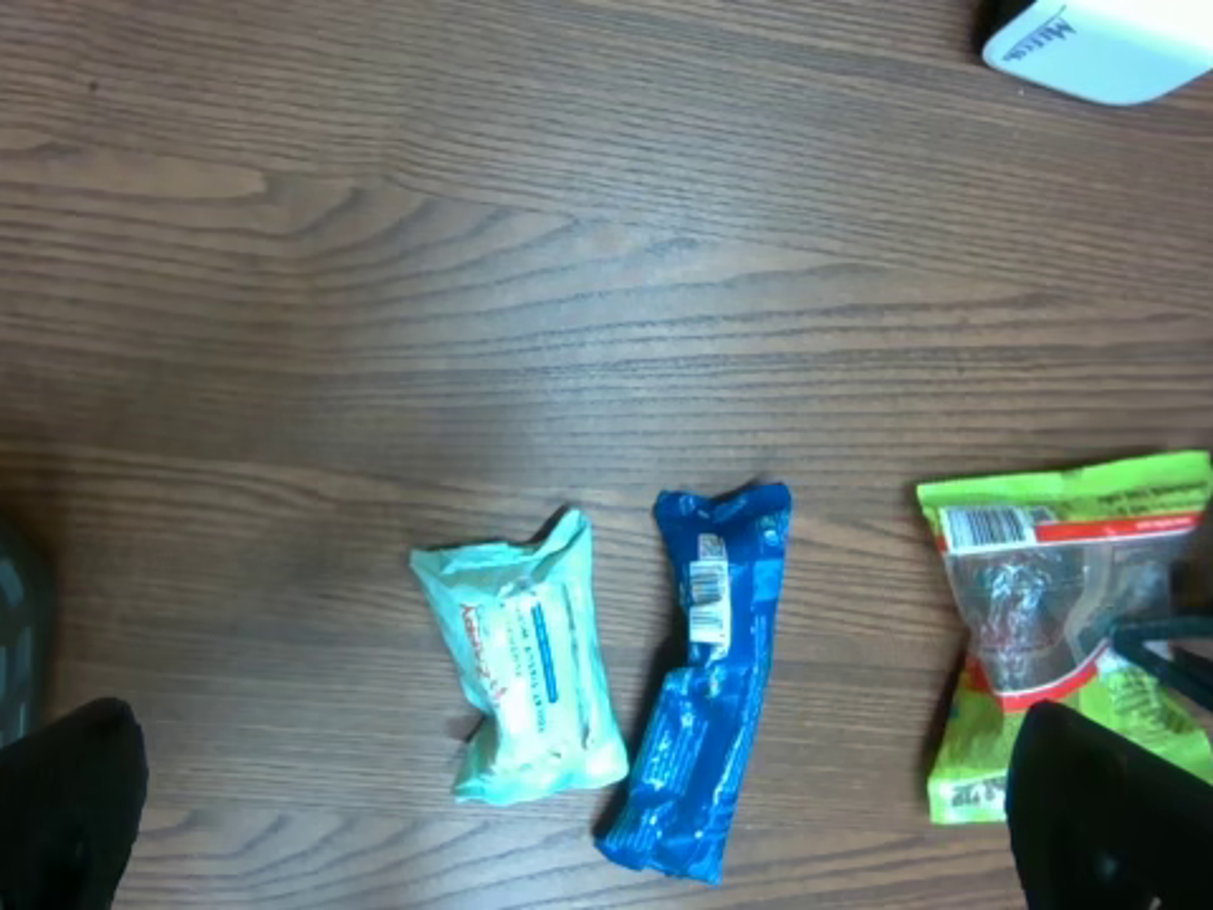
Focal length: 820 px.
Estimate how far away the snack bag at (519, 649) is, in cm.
36.7
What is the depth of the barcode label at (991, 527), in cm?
41.0
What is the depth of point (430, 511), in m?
0.37
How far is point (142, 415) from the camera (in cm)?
34.5
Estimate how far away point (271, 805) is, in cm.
37.5
